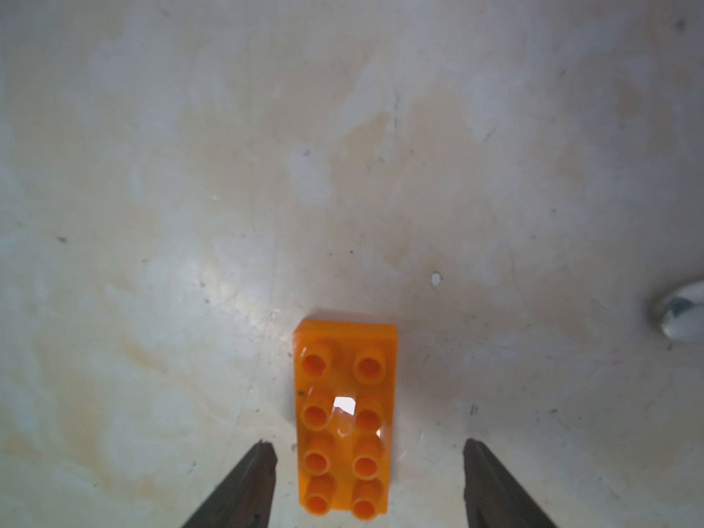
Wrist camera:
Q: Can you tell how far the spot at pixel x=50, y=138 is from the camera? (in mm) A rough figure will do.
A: roughly 97 mm
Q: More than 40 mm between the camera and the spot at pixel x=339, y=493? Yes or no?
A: yes
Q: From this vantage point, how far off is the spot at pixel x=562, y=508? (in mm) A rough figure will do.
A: roughly 100 mm
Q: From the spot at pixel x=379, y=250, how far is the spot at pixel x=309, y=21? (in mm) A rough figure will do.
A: roughly 59 mm
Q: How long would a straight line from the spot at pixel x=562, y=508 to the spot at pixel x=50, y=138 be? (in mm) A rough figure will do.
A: roughly 206 mm
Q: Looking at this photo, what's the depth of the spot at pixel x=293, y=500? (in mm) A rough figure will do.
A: roughly 115 mm
